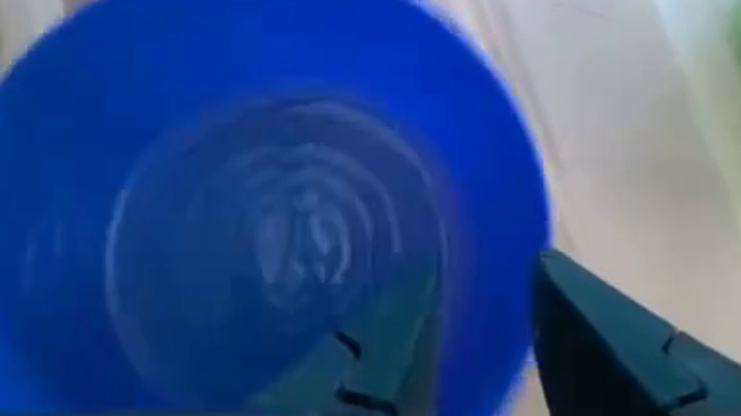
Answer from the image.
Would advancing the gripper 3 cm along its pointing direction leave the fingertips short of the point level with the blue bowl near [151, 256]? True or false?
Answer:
True.
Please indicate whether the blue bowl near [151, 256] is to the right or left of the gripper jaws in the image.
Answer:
Left.
